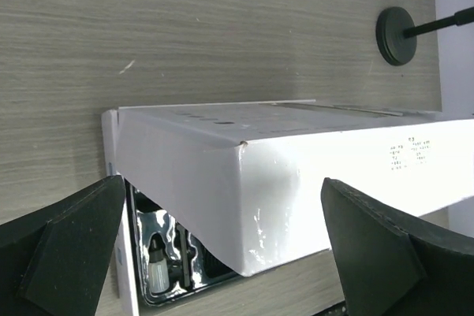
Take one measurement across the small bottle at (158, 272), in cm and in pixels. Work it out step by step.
Real span ≈ 5.2 cm
Edge pixels: (157, 240), (159, 292)
Span in the image = √((159 − 157)² + (292 − 240)²) = 52 px
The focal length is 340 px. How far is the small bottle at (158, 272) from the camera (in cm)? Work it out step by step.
Depth = focal length × real span ÷ span in the image = 340 × 5.2 ÷ 52 = 34.0 cm
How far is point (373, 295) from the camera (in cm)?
9.6
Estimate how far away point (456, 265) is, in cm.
6.1
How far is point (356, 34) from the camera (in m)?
0.592
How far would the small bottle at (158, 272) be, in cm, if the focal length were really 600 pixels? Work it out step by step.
Depth = focal length × real span ÷ span in the image = 600 × 5.2 ÷ 52 = 60.0 cm
